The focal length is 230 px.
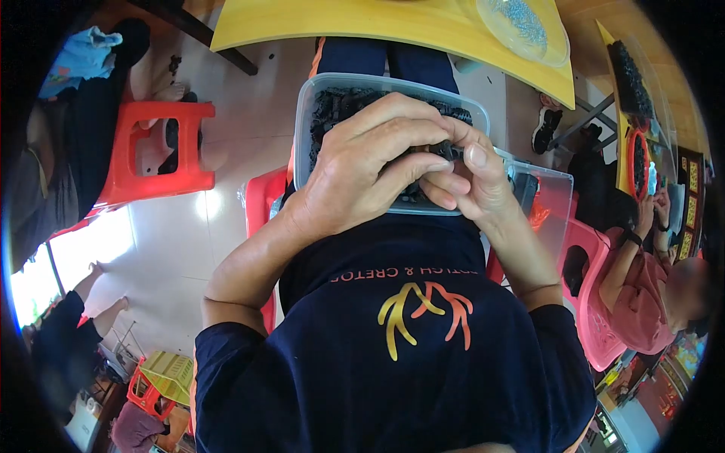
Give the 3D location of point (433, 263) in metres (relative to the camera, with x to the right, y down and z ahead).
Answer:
(0.082, 0.034, 0.273)

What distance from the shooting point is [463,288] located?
0.656ft

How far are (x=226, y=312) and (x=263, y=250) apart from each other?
0.105 m

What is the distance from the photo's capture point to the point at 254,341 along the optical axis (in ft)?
0.599

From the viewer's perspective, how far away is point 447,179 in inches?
7.33

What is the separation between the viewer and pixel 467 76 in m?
0.678

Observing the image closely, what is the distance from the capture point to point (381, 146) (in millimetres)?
133

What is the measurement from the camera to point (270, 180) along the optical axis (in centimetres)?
33.2

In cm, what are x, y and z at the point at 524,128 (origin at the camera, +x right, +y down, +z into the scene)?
(67.2, -45.4, 73.7)

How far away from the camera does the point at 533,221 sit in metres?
0.582

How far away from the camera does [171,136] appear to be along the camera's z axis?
0.613 metres

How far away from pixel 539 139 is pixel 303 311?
1098 millimetres

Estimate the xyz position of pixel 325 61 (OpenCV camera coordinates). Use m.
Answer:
(-0.062, -0.264, 0.277)

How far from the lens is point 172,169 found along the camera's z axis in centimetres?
62.5
